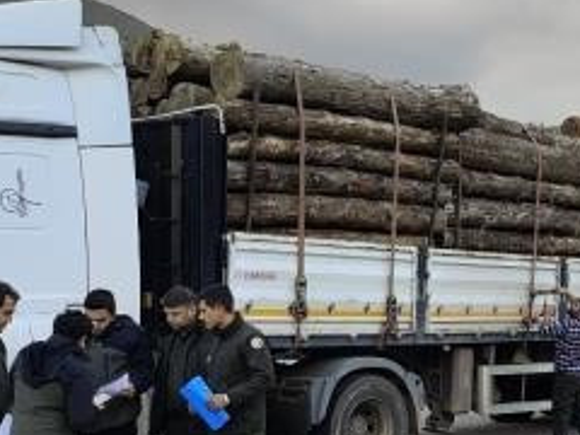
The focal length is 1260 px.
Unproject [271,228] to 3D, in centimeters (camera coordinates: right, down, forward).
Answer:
(-13, 8, 980)

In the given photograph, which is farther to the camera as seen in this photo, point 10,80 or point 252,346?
point 10,80

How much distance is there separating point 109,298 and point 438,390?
4.70 meters

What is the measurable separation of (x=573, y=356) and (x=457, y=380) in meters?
1.13

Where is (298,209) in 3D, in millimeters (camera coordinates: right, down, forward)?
(70, -65, 9862)

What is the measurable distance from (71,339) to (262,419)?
3.94ft

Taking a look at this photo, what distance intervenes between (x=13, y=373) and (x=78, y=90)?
2.68m

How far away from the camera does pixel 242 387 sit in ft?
22.8

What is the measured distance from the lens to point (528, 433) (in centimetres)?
1371

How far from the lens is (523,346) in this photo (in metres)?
12.1

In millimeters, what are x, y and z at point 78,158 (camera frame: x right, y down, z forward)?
(-1404, -394, 8685)

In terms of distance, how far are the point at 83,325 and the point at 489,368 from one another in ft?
18.8

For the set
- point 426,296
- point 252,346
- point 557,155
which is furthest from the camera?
point 557,155

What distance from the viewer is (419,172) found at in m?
11.1

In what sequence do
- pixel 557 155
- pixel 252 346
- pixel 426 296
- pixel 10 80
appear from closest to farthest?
pixel 252 346, pixel 10 80, pixel 426 296, pixel 557 155

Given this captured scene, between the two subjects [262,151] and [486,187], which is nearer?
[262,151]

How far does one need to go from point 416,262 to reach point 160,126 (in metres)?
2.56

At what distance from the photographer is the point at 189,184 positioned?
9.26 meters

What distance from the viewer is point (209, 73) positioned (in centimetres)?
981

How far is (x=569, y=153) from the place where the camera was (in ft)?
42.4

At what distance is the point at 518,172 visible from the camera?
40.3 feet

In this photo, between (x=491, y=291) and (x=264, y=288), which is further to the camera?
(x=491, y=291)

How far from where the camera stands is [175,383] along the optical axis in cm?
739
